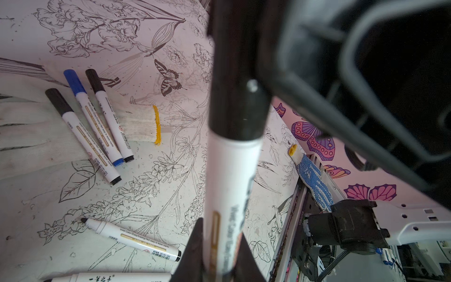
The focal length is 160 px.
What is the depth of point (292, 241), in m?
0.36
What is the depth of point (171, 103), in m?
0.33
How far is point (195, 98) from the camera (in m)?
0.38
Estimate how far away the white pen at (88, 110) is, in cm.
20.6
